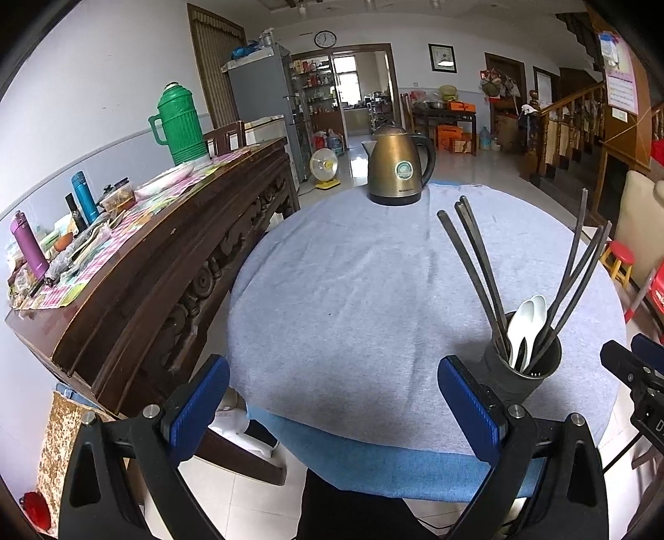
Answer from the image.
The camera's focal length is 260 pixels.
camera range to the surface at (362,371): 29.9 cm
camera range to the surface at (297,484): 62.4 cm
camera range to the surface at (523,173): 230.4 cm
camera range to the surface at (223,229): 46.7 cm
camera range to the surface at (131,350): 23.2 cm
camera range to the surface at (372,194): 66.2 cm
